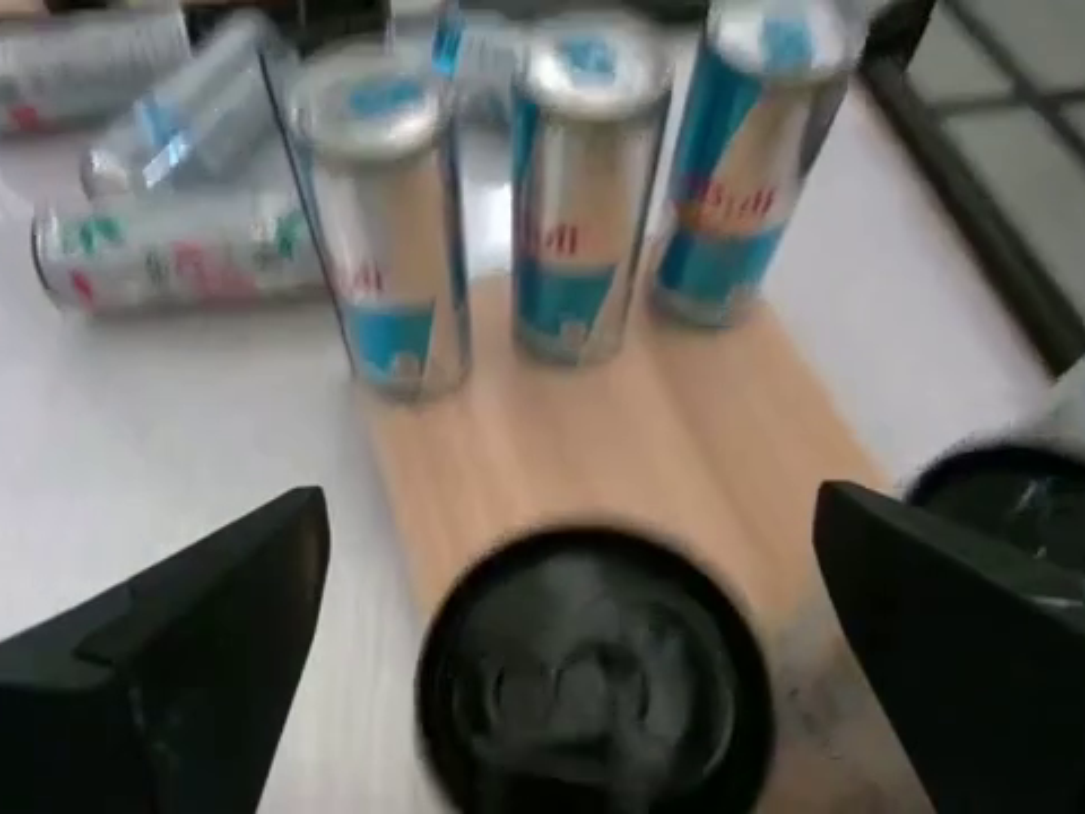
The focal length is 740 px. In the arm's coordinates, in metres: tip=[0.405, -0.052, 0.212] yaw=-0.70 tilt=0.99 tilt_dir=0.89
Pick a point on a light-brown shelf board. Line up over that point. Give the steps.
Light-brown shelf board: at (681, 442)
Spot straight below the gripper: (537, 784)
Gap right in the picture ~ 0.062 m
Gap up in the picture ~ 0.123 m
Picture right, in the arm's axes = (cos(yaw), sin(yaw)) = (cos(-0.70), sin(-0.70)) = (0.765, -0.644)
Picture up, in the arm's axes = (-sin(yaw), cos(yaw)) = (0.644, 0.765)
Move = gap right * picture right + gap up * picture up = 0.062 * (0.765, -0.644) + 0.123 * (0.644, 0.765) = (0.127, 0.054) m
Target = tip + move = (0.405, -0.052) + (0.127, 0.054) = (0.532, 0.002) m
Distance to move = sqrt(0.127**2 + 0.054**2) = 0.138 m
Lined up already (within 0.02 m)? 0.138 >= 0.02, so no
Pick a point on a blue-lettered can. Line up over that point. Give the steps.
Blue-lettered can: at (371, 102)
Spot straight below the gripper: (537, 784)
Gap right in the picture ~ -0.051 m
Gap up in the picture ~ 0.160 m
Picture right, in the arm's axes = (cos(yaw), sin(yaw)) = (cos(-0.70), sin(-0.70)) = (0.765, -0.644)
Picture up, in the arm's axes = (-sin(yaw), cos(yaw)) = (0.644, 0.765)
Move = gap right * picture right + gap up * picture up = -0.051 * (0.765, -0.644) + 0.160 * (0.644, 0.765) = (0.064, 0.155) m
Target = tip + move = (0.405, -0.052) + (0.064, 0.155) = (0.469, 0.103) m
Distance to move = sqrt(0.064**2 + 0.155**2) = 0.168 m
Lined up already (within 0.02 m)? 0.168 >= 0.02, so no
